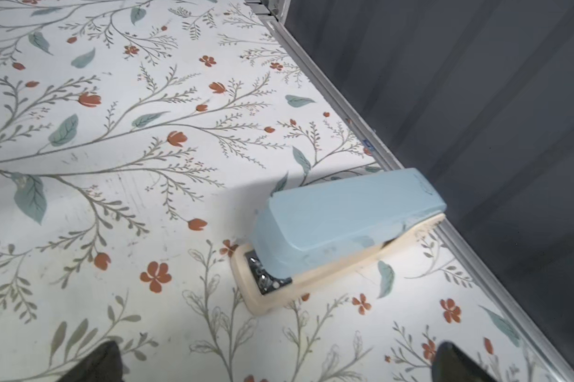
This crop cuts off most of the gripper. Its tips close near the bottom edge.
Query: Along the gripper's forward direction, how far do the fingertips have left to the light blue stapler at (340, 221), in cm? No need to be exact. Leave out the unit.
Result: 8
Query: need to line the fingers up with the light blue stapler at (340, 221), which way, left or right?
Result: right
